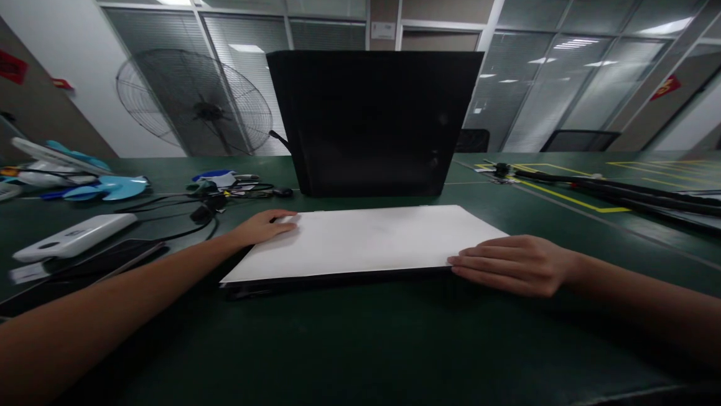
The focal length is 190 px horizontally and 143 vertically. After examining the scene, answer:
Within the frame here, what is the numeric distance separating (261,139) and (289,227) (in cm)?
310.7

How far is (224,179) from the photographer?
0.670m

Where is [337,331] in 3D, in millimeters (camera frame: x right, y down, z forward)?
(-29, 213, 241)

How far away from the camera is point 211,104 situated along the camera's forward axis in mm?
1468

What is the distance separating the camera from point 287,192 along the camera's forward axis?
60.0 centimetres

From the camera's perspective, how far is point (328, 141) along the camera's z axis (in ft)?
1.529

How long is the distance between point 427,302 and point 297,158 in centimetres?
48.6

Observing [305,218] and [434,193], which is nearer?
[305,218]

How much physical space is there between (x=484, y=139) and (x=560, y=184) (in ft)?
5.198

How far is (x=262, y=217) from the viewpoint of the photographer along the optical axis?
15.46 inches

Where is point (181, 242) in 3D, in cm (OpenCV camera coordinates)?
(-35.3, 10.5, 39.5)

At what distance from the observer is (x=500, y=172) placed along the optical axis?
0.789m

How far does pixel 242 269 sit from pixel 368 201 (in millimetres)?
397

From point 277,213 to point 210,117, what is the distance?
1.660 m

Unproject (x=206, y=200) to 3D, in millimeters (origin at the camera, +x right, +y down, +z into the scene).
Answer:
(-430, -11, 559)

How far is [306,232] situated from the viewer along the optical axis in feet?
1.269

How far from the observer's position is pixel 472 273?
0.736 feet

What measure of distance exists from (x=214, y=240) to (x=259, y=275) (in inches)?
4.76

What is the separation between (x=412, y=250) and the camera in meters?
0.309
